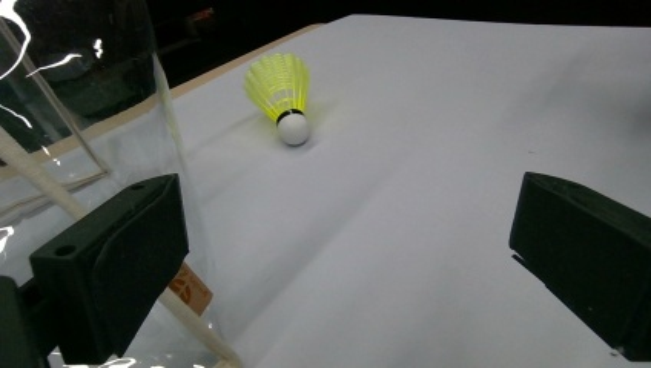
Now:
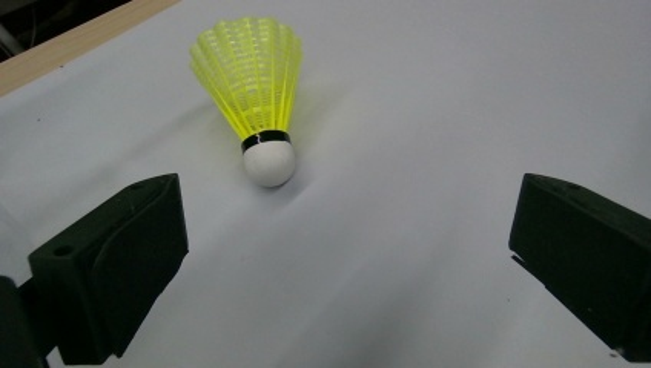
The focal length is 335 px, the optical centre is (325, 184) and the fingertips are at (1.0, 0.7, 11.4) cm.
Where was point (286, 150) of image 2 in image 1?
[303, 120]
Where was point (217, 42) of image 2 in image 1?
[261, 67]
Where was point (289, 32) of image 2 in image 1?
[301, 62]
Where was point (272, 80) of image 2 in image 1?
[293, 84]
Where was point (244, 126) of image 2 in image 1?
[278, 110]
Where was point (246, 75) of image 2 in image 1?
[278, 82]
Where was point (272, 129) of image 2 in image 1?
[294, 108]
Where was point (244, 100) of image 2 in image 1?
[278, 95]
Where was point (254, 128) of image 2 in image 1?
[283, 109]
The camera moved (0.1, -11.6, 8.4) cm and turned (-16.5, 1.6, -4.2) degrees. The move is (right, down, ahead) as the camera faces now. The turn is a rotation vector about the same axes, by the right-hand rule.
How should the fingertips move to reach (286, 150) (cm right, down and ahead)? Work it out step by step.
Same point in image 1: (303, 120)
Lens distortion: small
Without the rotation = (303, 120) rotated by (16.5, -1.6, 4.2) degrees = (300, 9)
Shift in y = 9 - 150 = -141 px
Pixels from centre = 9 - 184 = -175 px
Depth = (focal length · move down - pixels from centre · move ahead) / shift = (335 · (-11.6) - (-175) · 8.4) / (-141) = (-3886 - (-1470)) / (-141) = -2416 / (-141) = 17.1 cm
Right of the camera = (x - centre x) · depth / focal length = (286 - 325) · 17.1 / 335 = -2.0 cm
Down from the camera = (y - centre y) · depth / focal length = (150 - 184) · 17.1 / 335 = -1.7 cm
Offset = (right, down, depth) - fingertips = (-2.0, -1.7, 17.1) - (1.0, 0.7, 11.4) = (-3.0, -2.4, 5.7) cm
Between the fingers? no
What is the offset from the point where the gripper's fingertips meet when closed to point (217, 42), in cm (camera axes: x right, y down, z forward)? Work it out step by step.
Same point in image 1: (261, 67)
Lens distortion: small
Without the rotation = (261, 67) rotated by (16.5, -1.6, 4.2) degrees = (254, -64)
Shift in y = -64 - 42 = -106 px
Pixels from centre = -64 - 184 = -248 px
Depth = (focal length · move down - pixels from centre · move ahead) / shift = (335 · (-11.6) - (-248) · 8.4) / (-106) = (-3886 - (-2083.2)) / (-106) = -1802.8 / (-106) = 17.0 cm
Right of the camera = (x - centre x) · depth / focal length = (217 - 325) · 17.0 / 335 = -5.5 cm
Down from the camera = (y - centre y) · depth / focal length = (42 - 184) · 17.0 / 335 = -7.2 cm
Offset = (right, down, depth) - fingertips = (-5.5, -7.2, 17.0) - (1.0, 0.7, 11.4) = (-6.5, -7.9, 5.6) cm
Between the fingers? no
